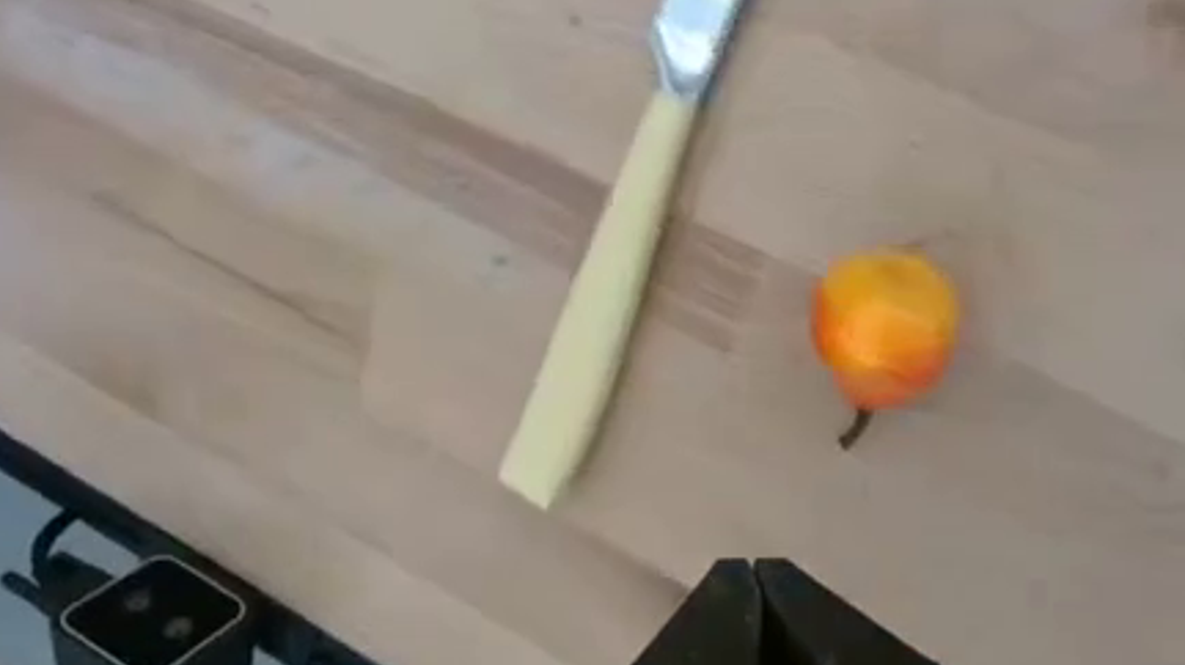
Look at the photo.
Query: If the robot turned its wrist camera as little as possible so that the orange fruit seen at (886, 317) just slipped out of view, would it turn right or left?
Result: Left.
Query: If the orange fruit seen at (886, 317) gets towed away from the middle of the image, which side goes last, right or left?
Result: Left.
